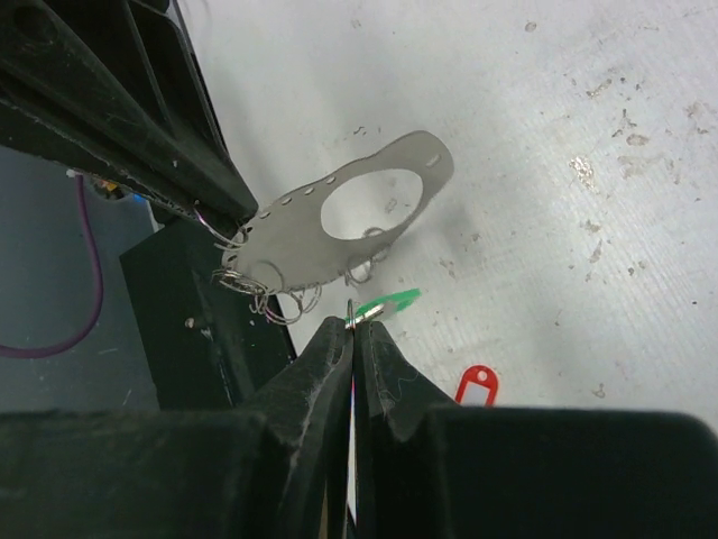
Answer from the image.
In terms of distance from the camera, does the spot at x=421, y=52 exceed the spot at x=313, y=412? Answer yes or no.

yes

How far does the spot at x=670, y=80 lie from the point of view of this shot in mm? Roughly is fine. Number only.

275

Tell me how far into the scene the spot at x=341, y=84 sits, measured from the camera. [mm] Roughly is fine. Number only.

362

